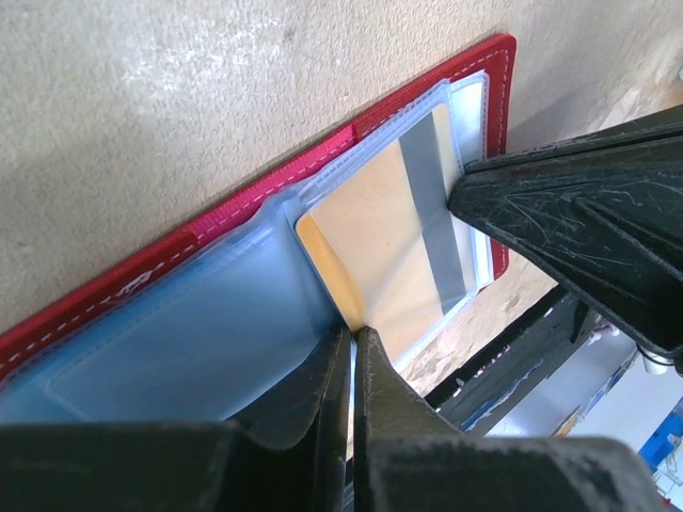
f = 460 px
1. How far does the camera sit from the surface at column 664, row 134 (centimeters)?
11.6 centimeters
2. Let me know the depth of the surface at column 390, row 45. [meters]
0.106 meters
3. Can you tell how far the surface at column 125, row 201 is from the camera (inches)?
3.5 inches
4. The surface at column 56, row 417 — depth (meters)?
0.099 meters
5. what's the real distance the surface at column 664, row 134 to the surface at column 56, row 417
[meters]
0.161 meters
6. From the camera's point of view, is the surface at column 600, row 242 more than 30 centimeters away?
No
